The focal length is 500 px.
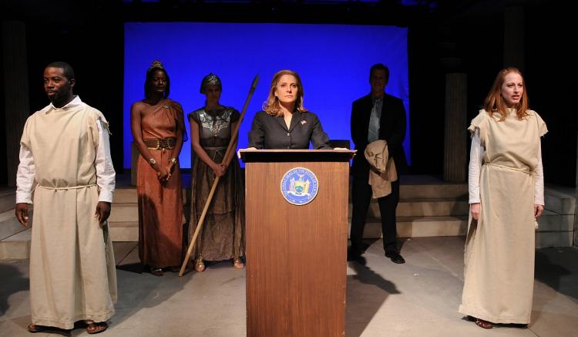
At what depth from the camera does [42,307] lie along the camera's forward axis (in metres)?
3.00

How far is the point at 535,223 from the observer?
312cm

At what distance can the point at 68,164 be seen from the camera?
2.93 meters

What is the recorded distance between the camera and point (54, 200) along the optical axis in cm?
295

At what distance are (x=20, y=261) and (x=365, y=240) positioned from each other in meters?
3.32

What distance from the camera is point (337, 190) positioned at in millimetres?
2465

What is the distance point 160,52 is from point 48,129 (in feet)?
15.9

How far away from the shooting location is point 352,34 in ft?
25.1

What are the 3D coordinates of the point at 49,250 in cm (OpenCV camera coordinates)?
(-140, 48, 296)

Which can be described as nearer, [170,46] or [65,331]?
[65,331]

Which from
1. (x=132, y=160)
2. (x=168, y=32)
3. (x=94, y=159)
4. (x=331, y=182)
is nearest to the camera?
(x=331, y=182)

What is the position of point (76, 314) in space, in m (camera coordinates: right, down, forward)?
(-1.28, 0.88, 3.03)

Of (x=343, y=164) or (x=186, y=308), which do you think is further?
(x=186, y=308)

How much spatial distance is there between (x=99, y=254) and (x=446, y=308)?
2.29 m

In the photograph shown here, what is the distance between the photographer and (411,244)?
5117 millimetres

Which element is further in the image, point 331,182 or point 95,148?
point 95,148

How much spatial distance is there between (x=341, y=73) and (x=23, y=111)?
4.41 meters

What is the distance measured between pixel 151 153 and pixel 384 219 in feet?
6.91

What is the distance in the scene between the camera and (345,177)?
8.09 feet

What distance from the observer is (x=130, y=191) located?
5.71 metres

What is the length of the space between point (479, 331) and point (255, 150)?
183cm

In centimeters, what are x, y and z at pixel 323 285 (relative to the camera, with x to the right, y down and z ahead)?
(17, 59, 254)

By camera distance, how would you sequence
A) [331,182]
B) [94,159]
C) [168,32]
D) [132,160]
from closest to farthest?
[331,182], [94,159], [132,160], [168,32]
